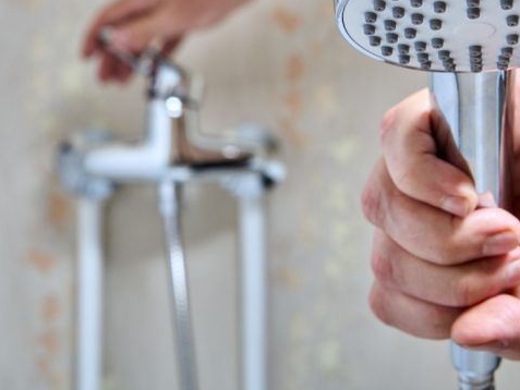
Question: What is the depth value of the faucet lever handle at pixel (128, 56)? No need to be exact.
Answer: It's about 891 mm away.

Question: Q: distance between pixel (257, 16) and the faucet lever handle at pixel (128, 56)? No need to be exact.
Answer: Around 107 mm, point to point.

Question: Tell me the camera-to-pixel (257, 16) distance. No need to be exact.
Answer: Its depth is about 918 mm.

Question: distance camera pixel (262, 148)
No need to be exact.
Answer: 883 mm, roughly.

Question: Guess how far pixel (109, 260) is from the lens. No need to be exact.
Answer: About 943 mm.

